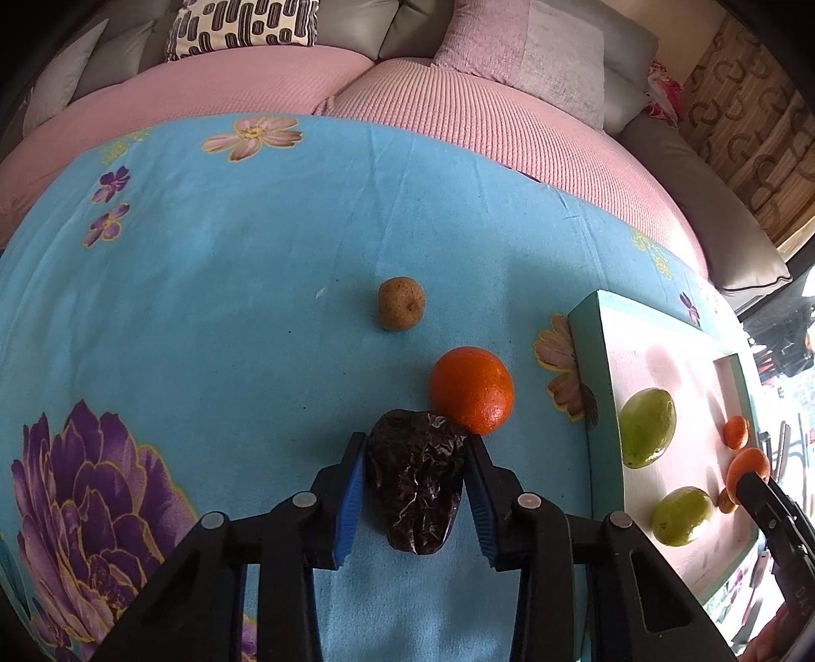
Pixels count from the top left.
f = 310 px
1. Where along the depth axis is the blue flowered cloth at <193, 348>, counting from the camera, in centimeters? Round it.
Depth: 12 cm.
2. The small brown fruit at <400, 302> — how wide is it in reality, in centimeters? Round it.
Maybe 2 cm.
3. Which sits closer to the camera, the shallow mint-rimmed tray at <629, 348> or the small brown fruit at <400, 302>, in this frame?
the small brown fruit
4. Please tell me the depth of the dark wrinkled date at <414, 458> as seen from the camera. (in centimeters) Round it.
About 10 cm.
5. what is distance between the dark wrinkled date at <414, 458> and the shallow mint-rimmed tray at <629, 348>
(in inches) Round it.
Straight line: 8 in.
